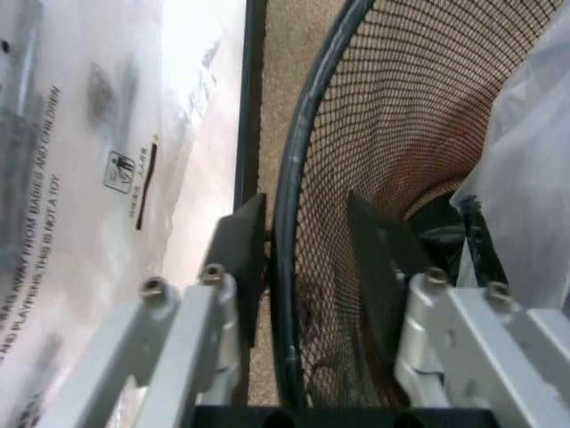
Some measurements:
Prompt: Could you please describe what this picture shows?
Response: A two-fingered gripper is positioned around the dark rim of a mesh container holding some translucent plastic, with a clear plastic bag printed with a warning lying to the left.

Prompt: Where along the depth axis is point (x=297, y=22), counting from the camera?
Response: About 429 mm.

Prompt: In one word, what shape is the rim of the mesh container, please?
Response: Curved

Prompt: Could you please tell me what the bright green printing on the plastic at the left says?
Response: The printing is dark, not green; it's a safety warning.

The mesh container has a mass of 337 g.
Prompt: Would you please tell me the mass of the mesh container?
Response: The mesh container has a mass of 337 g.

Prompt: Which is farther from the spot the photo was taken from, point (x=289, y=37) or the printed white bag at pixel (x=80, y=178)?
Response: point (x=289, y=37)

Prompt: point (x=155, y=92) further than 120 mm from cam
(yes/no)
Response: yes

